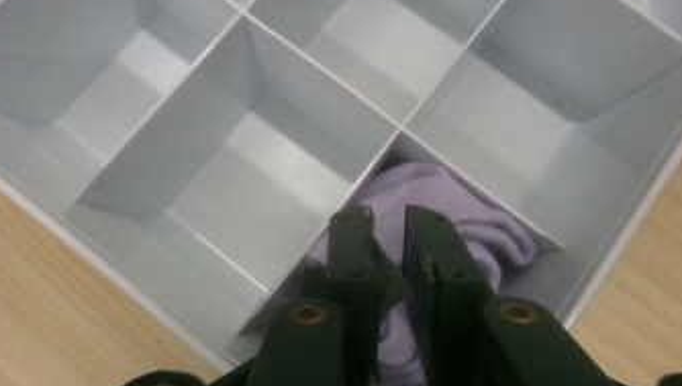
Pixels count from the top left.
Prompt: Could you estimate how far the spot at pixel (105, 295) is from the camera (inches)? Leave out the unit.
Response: 6.9

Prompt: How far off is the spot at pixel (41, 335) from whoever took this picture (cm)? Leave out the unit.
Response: 17.3

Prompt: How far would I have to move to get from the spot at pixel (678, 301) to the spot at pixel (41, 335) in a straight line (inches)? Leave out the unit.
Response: 10.2

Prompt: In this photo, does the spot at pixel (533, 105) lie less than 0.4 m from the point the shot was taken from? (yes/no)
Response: yes

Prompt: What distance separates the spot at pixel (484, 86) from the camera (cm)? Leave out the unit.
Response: 19.1

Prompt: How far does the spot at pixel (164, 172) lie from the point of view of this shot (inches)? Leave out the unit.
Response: 6.3

